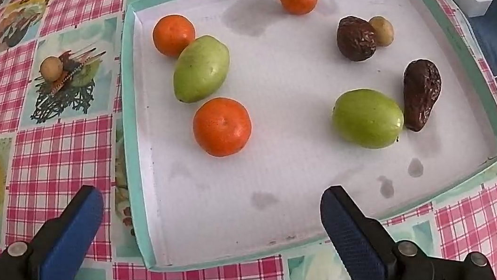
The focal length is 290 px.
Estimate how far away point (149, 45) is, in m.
0.260
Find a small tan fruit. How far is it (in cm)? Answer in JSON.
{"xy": [384, 29], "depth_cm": 20.1}
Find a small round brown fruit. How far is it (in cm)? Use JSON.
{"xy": [50, 67], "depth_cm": 26.0}
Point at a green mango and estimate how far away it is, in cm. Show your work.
Position in the image: (202, 67)
Edges: (188, 102), (213, 37)
Span in pixels = sqrt((213 - 188)^2 + (102 - 37)^2) = 70 px
Real span: about 5.1 cm
Depth = focal length * real span / span in pixels = 290 * 5.1 / 70 = 21.1 cm
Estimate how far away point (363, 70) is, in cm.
21.1
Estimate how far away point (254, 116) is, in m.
0.212
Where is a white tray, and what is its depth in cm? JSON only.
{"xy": [199, 209], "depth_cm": 19.1}
